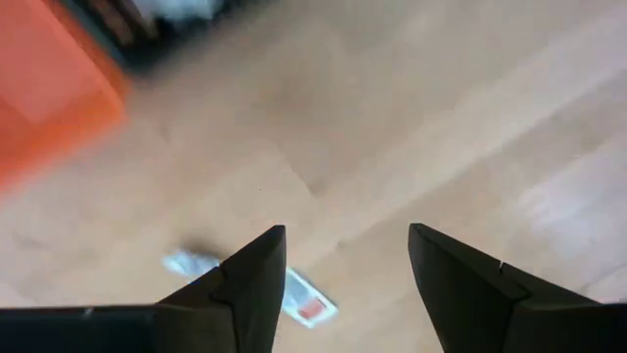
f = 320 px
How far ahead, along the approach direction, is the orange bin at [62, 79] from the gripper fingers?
3.2 cm
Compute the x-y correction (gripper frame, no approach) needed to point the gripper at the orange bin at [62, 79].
11.0 cm left; 5.0 cm up
